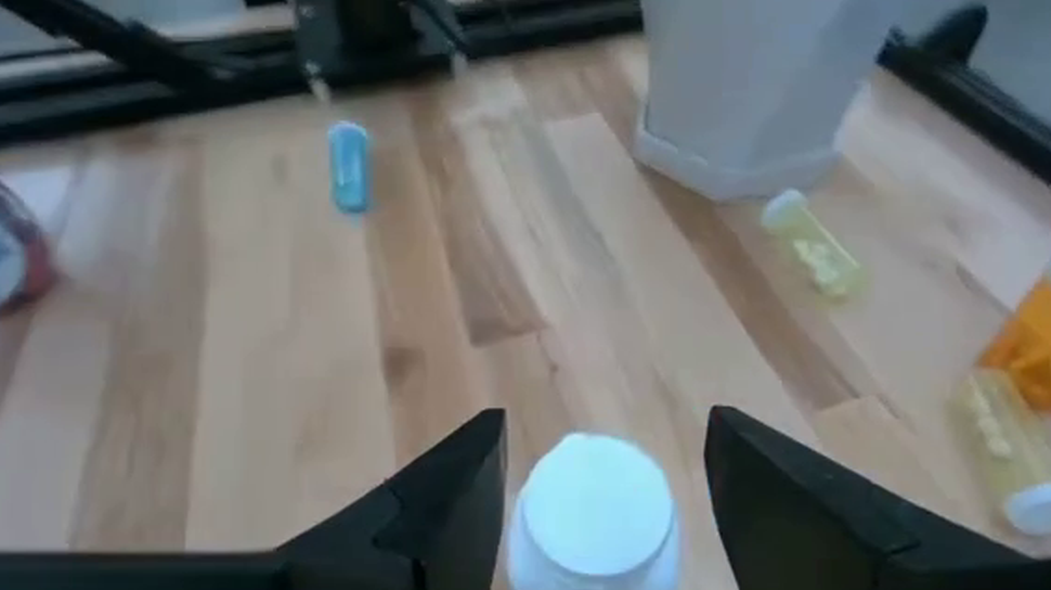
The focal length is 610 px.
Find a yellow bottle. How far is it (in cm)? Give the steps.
Pixel: (810, 243)
Edges: (773, 199), (852, 290)
Size in the image = sqrt((852 - 773)^2 + (290 - 199)^2) = 121 px
Actual size ≈ 6.4 cm
Depth = focal length * actual size / size in the image = 610 * 6.4 / 121 = 32.3 cm
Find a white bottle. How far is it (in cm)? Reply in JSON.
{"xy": [595, 525], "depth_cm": 15.3}
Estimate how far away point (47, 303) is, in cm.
32.9
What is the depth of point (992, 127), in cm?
38.9
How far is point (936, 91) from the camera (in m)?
0.42
